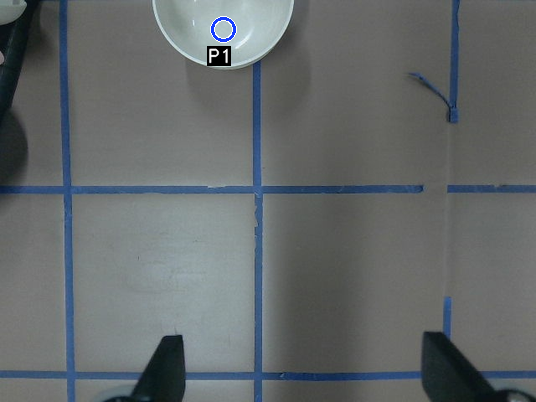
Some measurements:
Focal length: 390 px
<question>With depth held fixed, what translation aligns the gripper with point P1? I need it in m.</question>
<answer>left by 0.072, then up by 0.231</answer>
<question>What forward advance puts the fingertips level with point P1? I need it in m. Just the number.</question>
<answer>0.341</answer>
